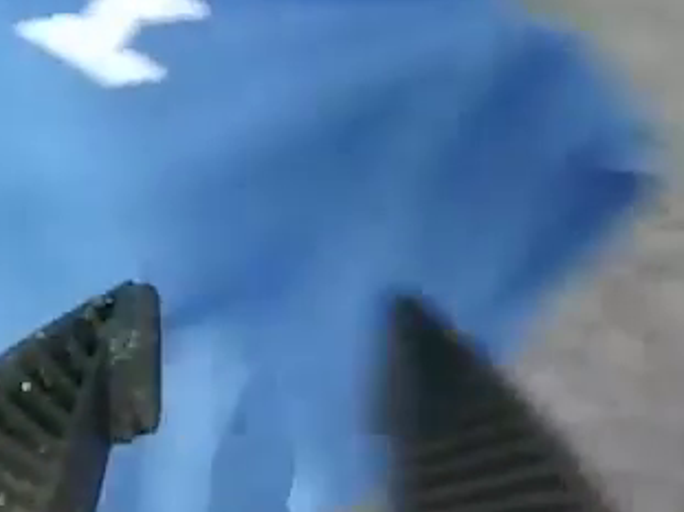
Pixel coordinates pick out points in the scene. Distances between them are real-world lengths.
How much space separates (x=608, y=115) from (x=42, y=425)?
0.137 m

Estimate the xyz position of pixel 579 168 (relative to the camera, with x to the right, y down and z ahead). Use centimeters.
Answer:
(4.8, -1.8, 20.6)

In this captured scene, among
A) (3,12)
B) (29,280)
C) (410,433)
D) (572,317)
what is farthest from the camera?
(572,317)

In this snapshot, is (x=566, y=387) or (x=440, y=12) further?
(x=566, y=387)

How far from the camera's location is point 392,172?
0.640 feet

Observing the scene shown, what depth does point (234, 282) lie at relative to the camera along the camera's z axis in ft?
0.652

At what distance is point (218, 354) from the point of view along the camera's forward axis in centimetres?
20.4

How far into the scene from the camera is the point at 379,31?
0.601ft

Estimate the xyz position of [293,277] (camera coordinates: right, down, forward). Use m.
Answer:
(-0.010, 0.004, 0.200)

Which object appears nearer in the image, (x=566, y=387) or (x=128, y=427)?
(x=128, y=427)

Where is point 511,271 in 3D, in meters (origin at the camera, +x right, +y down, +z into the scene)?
(0.035, 0.003, 0.212)

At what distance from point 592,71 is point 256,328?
0.275ft

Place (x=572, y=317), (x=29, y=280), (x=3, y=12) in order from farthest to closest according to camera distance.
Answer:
(x=572, y=317), (x=29, y=280), (x=3, y=12)

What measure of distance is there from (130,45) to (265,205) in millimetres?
41

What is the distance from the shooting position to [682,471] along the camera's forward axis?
0.804ft

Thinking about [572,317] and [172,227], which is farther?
[572,317]

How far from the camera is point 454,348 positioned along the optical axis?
0.122 m

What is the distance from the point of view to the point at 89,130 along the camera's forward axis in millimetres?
184

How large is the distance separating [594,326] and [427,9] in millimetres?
83

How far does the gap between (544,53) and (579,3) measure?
0.041ft

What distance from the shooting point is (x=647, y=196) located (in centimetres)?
21.3

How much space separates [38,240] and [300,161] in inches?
2.12

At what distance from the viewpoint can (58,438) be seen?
0.335 ft
